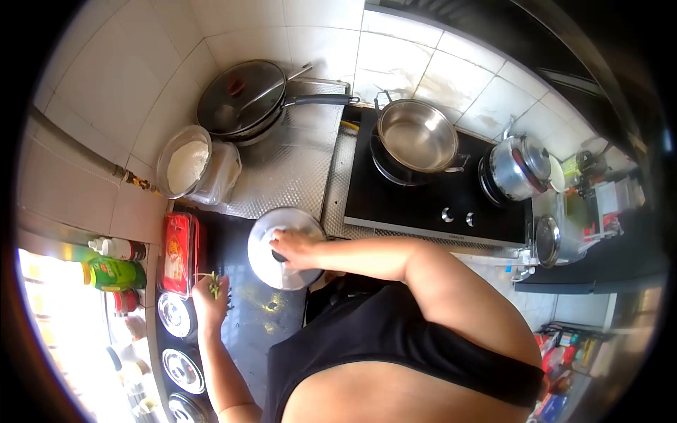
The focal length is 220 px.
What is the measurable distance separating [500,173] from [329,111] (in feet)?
1.993

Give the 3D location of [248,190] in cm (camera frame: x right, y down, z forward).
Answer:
(-29.2, -4.5, 59.1)

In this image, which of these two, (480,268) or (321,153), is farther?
(480,268)

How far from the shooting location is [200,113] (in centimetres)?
48.1

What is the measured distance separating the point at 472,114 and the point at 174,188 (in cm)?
95.4

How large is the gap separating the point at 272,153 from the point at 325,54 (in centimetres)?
34.0

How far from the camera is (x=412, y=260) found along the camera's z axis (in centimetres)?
31.9

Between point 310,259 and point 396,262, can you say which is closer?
point 396,262

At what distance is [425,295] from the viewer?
0.247 m

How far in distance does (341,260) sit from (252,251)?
0.257m

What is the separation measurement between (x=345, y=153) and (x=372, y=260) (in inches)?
19.91

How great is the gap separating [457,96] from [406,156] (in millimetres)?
284

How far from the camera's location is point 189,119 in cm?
52.9

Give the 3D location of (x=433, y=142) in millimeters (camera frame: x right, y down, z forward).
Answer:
(271, -200, 622)

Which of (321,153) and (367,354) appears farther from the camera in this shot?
(321,153)

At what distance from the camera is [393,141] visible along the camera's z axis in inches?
24.07

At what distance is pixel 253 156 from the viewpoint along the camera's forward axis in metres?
0.664

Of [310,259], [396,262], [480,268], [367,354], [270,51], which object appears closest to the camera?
[367,354]

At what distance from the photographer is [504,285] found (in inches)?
52.64

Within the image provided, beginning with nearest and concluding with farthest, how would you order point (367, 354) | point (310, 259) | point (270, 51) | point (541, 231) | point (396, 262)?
point (367, 354)
point (396, 262)
point (310, 259)
point (270, 51)
point (541, 231)

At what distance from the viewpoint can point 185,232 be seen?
0.448 m

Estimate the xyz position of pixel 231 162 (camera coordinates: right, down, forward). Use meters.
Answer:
(-0.311, -0.118, 0.517)

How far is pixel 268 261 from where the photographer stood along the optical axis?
517 millimetres
